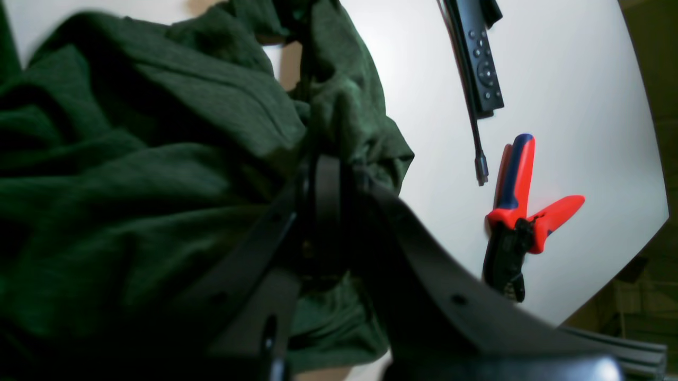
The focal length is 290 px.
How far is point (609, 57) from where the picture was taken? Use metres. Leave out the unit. 0.486
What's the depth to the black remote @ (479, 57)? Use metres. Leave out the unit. 0.307
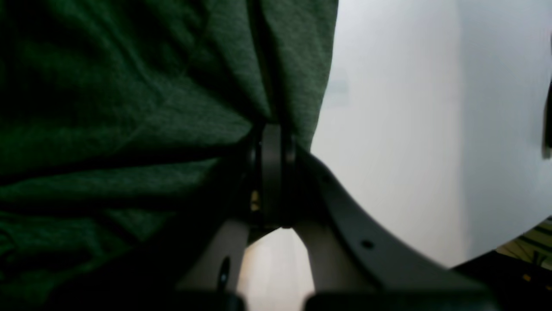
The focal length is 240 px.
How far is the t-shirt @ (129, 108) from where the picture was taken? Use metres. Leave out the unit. 0.107
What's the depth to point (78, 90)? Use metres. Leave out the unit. 0.101
